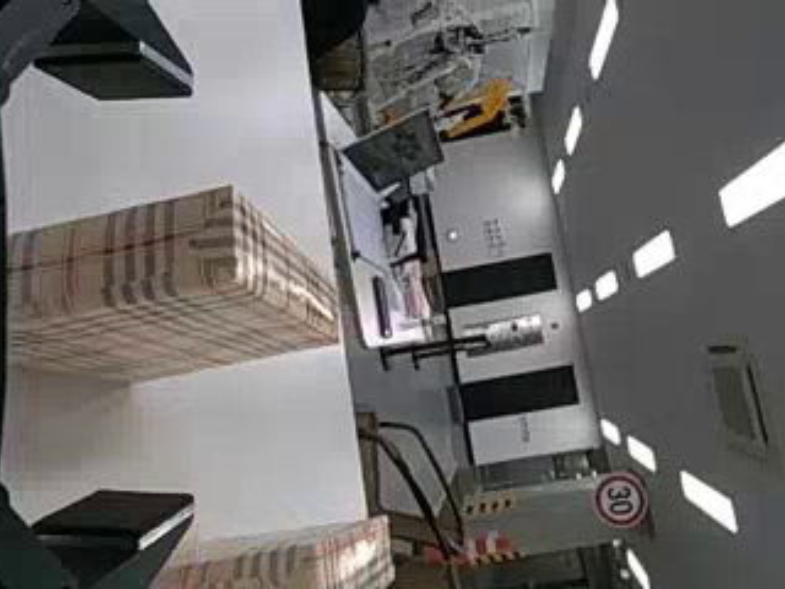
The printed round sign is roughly 0.4 m across.
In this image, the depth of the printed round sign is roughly 4.5 m.
